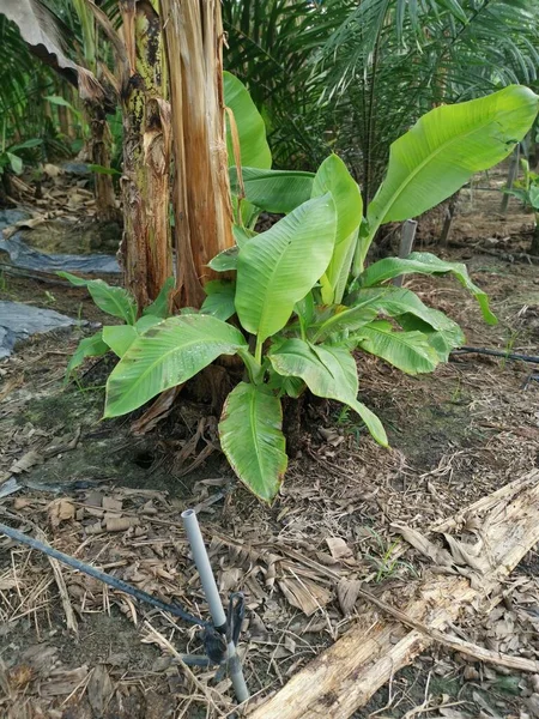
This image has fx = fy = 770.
### Check if the dead brown leaf near (424,545) is closer to camera than the grey pvc pipe.
no

### Report the depth value at the green banana leaf near (284,266). Tell me briefly.
From the viewpoint of this photo, the green banana leaf near (284,266) is 5.8 feet away.

### Let me know whether the banana plant near (117,310) is farther from the camera than 3.1 feet.
yes

### Give the 3D distance separating the banana plant near (117,310) and the banana tree trunk near (101,161). Tell me briefly.
The banana plant near (117,310) and the banana tree trunk near (101,161) are 6.3 feet apart.

